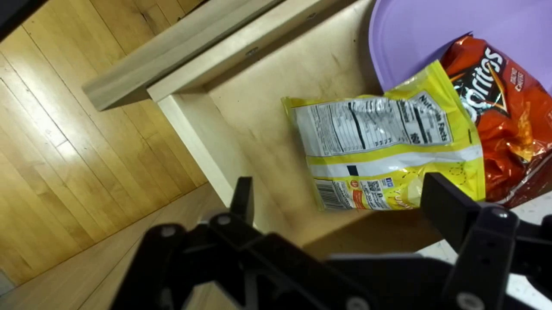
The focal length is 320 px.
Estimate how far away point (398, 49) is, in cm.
29.6
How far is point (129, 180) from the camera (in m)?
1.182
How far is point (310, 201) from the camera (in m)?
0.349
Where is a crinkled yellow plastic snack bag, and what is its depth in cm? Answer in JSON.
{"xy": [397, 136], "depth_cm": 24.8}
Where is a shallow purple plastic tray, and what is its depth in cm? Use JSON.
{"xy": [416, 26], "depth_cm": 28.9}
